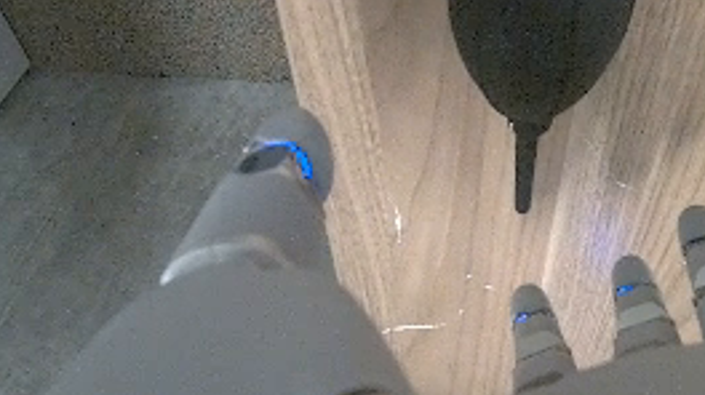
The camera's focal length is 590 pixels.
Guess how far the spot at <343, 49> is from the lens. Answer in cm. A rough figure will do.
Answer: about 22 centimeters
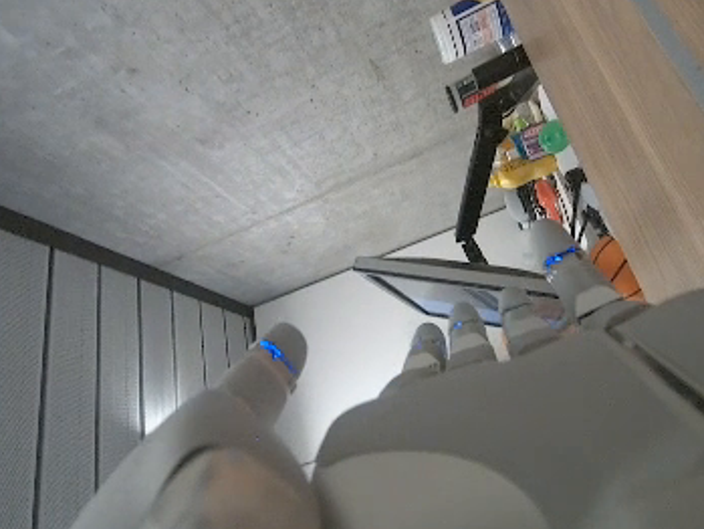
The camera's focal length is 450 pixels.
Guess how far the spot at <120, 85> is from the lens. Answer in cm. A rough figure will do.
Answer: about 119 centimeters
